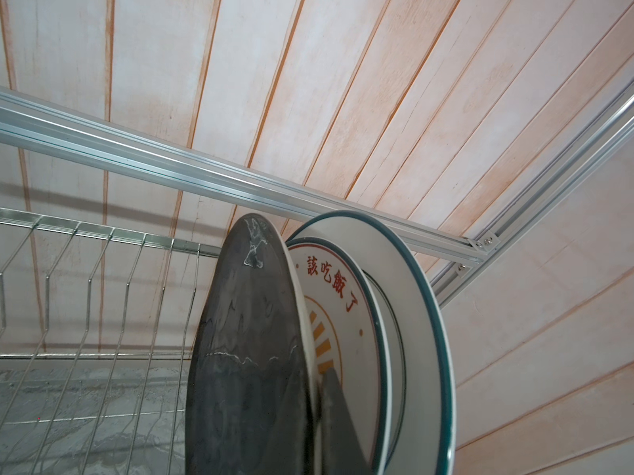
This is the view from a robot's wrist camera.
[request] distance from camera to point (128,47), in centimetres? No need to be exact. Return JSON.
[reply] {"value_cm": 24}
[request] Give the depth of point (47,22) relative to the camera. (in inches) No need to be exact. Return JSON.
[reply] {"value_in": 8}
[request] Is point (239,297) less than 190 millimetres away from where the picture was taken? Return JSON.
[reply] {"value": true}
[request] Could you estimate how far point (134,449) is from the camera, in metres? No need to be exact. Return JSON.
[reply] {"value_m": 0.38}
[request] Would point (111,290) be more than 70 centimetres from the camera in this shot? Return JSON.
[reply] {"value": false}
